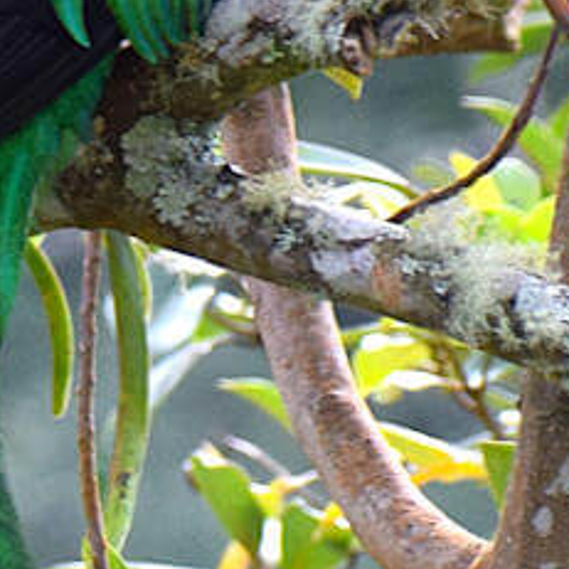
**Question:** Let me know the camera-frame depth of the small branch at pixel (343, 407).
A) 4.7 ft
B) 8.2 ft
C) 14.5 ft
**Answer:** A

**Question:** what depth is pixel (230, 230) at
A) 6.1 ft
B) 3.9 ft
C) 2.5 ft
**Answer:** B

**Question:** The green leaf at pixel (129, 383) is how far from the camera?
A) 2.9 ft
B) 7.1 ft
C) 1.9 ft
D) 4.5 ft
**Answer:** D

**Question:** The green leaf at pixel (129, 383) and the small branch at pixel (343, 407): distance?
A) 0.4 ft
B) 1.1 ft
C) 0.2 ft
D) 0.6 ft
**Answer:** A

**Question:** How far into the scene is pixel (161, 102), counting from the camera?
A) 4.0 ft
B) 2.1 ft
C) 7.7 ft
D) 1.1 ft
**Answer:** A

